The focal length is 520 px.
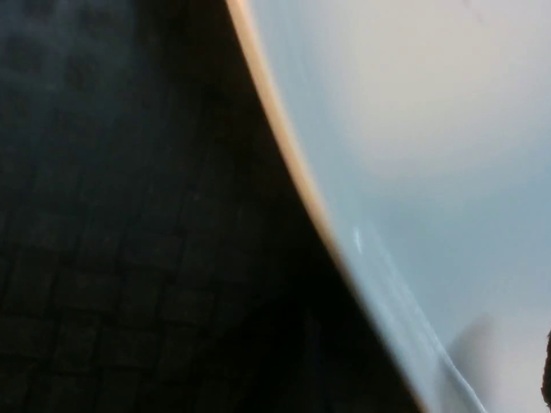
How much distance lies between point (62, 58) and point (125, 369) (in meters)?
0.062

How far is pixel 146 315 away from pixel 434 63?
11.4 centimetres

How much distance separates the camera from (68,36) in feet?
0.311

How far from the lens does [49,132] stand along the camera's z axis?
94 millimetres

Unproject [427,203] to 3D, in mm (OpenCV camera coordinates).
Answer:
(45, -1, 158)

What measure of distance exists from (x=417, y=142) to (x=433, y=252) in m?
0.033

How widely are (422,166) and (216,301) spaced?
8.0 cm

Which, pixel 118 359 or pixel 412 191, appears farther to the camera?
pixel 412 191

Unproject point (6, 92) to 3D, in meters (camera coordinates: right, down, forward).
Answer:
(-0.048, -0.020, 0.090)

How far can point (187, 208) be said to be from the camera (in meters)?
0.107

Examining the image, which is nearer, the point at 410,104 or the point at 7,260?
the point at 7,260

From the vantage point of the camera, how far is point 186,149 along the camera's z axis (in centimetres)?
10.7

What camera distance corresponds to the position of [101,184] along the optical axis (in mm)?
99

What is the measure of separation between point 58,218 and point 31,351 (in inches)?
0.99

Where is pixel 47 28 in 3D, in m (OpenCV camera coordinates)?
(-0.041, -0.032, 0.093)

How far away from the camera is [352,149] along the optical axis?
0.148 m

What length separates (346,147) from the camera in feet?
0.482

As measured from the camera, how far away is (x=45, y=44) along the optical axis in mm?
93

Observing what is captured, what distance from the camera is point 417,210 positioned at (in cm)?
15.7

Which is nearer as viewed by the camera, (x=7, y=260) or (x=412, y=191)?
(x=7, y=260)

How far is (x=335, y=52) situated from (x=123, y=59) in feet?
0.219
